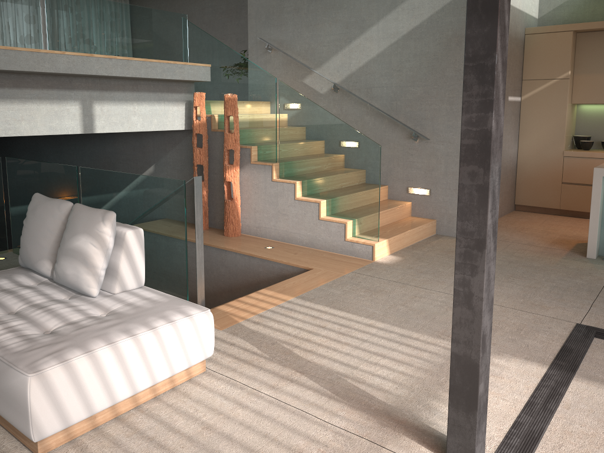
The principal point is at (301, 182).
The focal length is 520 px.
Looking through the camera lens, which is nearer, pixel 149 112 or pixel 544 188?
pixel 149 112

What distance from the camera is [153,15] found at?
18.7ft

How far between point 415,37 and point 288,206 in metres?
2.46

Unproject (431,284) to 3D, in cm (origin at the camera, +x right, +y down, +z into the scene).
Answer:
(109, 85, 439)

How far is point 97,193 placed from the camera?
13.7ft

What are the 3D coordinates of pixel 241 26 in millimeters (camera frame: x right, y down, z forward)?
(-1307, -3383, 11267)

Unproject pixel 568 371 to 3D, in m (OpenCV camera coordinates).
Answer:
(1.50, 1.06, 2.93)

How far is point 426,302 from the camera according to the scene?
3.98m

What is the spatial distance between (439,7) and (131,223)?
407cm

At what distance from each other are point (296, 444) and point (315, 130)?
140 inches

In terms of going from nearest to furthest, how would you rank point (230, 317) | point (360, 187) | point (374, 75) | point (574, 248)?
point (230, 317) → point (360, 187) → point (574, 248) → point (374, 75)

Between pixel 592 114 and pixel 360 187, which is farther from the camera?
pixel 592 114

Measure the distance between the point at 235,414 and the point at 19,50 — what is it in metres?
3.63

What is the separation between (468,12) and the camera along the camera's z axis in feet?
6.33

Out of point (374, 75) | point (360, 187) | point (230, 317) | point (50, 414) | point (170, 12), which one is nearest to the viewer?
point (50, 414)

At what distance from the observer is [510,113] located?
7012 millimetres

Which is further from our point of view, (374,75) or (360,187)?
(374,75)

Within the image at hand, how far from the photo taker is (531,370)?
295cm

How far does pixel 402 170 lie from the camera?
20.7 ft

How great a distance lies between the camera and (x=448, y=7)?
5754 millimetres

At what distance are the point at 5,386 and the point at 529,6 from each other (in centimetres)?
749

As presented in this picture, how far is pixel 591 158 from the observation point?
22.5 feet

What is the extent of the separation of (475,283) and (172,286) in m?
2.35
